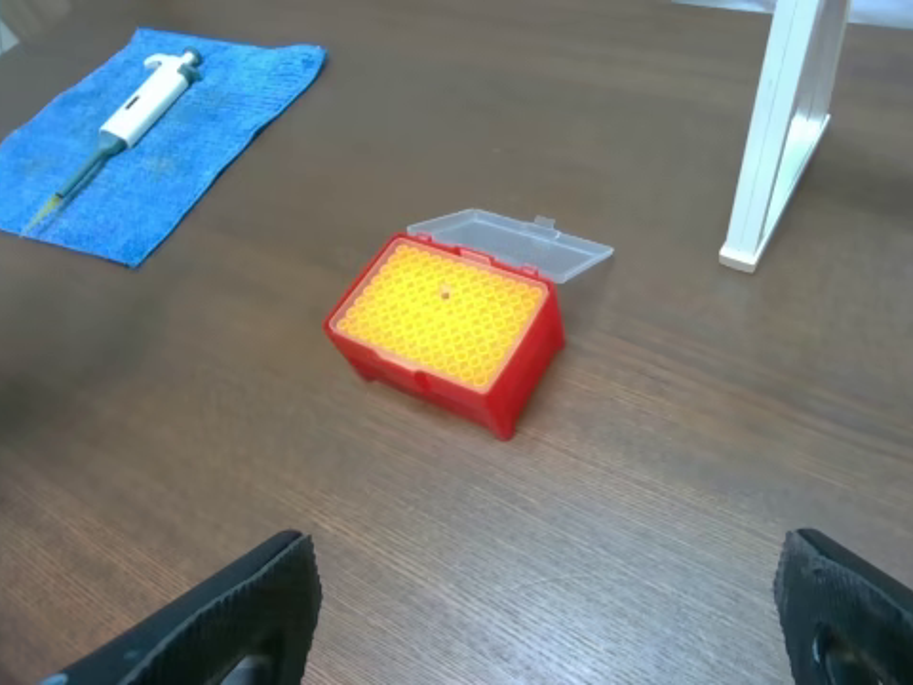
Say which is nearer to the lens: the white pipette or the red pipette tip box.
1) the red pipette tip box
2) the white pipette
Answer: 1
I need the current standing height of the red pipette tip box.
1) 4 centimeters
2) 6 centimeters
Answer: 2
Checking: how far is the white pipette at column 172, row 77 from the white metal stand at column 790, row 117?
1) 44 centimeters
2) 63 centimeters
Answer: 2
